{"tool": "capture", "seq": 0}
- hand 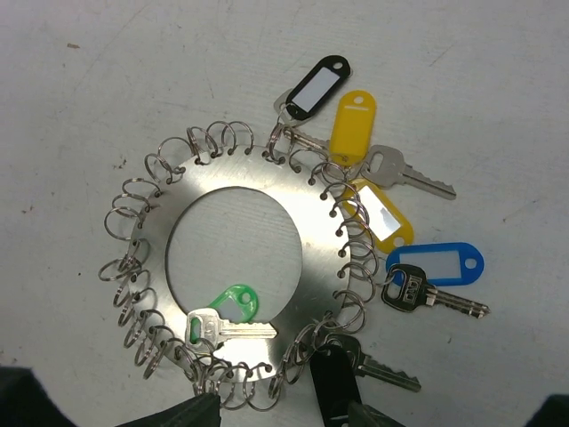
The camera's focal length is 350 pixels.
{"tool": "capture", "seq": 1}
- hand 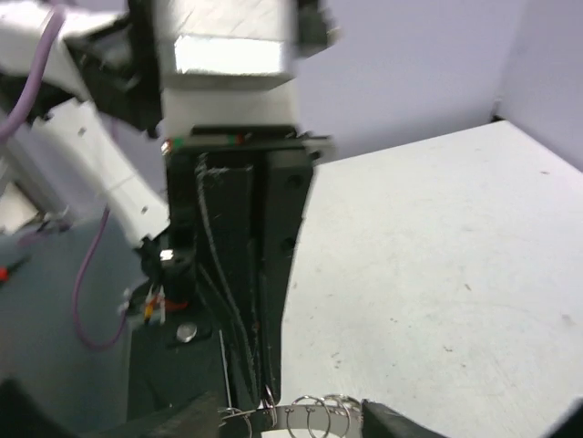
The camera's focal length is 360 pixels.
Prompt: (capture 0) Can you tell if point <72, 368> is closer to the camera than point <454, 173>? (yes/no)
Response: No

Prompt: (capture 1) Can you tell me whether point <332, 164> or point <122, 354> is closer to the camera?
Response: Point <122, 354>

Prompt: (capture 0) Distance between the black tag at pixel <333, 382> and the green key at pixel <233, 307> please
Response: 67 mm

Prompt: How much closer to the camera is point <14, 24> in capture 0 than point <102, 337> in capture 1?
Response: 280 mm

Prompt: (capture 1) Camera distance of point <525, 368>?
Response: 438 mm

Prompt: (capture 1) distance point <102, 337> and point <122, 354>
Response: 53 mm

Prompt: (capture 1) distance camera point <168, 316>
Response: 554 mm

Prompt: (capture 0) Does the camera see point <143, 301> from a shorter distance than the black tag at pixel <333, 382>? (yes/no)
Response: No

